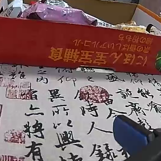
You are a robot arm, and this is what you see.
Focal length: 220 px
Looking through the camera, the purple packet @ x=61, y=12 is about 28 cm away.
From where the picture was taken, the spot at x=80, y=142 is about 21 cm away.
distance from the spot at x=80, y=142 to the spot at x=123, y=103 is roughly 9 cm
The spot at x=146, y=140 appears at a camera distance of 10 cm.
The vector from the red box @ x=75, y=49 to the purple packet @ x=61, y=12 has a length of 5 cm.
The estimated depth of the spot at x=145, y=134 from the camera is 11 cm.
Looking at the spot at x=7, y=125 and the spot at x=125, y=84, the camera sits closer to the spot at x=7, y=125.
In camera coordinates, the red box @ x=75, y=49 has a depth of 30 cm.
